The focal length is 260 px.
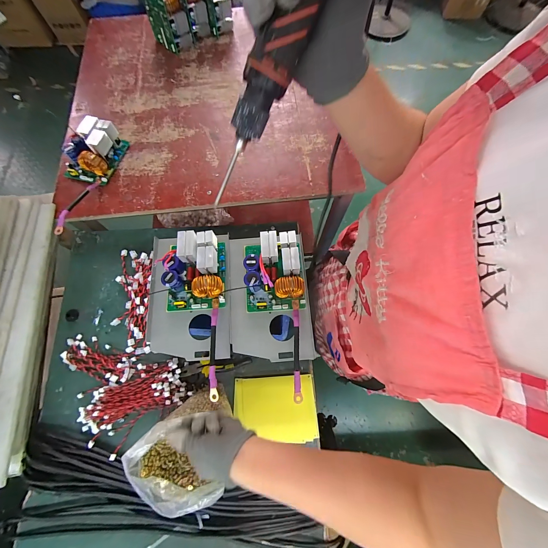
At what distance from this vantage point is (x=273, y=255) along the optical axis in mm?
507

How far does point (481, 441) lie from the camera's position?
161 mm

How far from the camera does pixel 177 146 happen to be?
0.711m

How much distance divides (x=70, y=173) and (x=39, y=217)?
13.3 cm

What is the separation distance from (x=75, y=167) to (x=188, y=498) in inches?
30.59

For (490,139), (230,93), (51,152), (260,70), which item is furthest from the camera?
(51,152)

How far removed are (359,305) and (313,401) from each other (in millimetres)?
312

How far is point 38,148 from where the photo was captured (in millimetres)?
1725

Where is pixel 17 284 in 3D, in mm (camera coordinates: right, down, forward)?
(-567, 23, 575)

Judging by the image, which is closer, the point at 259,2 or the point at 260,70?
the point at 259,2

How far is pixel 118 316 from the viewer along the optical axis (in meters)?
0.629

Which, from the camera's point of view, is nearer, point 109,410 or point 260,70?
point 260,70

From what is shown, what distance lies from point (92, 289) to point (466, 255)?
2.493 ft

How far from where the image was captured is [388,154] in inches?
13.21

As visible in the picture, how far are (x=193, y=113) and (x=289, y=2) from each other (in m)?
0.677

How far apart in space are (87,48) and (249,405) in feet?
3.776

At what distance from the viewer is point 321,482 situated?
0.970ft

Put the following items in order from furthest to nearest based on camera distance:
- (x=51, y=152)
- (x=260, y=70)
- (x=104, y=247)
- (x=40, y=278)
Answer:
(x=51, y=152), (x=104, y=247), (x=40, y=278), (x=260, y=70)

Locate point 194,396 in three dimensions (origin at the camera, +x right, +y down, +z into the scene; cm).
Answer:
(-16.0, 24.8, 52.8)

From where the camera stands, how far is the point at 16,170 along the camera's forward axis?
164.5cm

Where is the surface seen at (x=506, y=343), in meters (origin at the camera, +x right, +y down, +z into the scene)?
(0.140, 0.042, 0.156)

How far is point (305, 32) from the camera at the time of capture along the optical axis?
0.208 meters

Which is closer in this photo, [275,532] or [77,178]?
[275,532]
